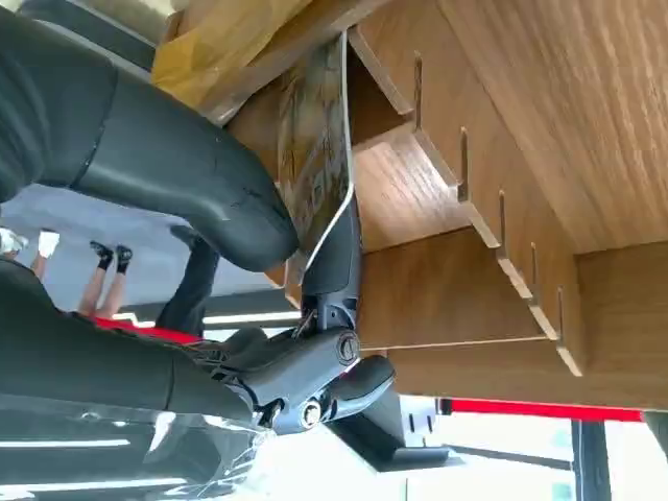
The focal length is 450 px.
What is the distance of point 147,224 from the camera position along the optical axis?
105.78 inches

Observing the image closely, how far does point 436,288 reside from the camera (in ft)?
0.694

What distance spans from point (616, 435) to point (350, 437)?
8.349 feet

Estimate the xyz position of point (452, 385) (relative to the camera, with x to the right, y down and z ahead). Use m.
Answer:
(0.057, 0.066, 0.222)

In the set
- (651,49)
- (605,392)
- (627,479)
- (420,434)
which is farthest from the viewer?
(627,479)

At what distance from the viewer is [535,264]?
16.1cm

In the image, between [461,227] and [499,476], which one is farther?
[499,476]

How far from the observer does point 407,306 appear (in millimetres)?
219

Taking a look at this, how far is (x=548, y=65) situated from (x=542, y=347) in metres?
0.119

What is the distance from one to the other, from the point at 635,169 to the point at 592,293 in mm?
58

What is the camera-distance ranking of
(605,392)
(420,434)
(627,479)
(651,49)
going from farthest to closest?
1. (627,479)
2. (420,434)
3. (605,392)
4. (651,49)

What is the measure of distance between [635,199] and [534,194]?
3.6 cm

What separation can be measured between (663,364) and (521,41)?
0.425 feet

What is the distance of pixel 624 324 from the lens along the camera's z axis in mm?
184

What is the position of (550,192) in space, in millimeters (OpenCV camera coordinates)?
(84, -23, 180)

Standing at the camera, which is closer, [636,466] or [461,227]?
[461,227]

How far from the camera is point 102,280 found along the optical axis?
130.65 inches

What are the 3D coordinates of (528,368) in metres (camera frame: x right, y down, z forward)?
(0.086, 0.052, 0.202)

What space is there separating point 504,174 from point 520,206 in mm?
14

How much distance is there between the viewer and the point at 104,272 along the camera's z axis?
3314 millimetres

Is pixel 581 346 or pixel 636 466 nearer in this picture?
pixel 581 346

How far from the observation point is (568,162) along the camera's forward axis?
16.6 centimetres

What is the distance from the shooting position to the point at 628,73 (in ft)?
0.445
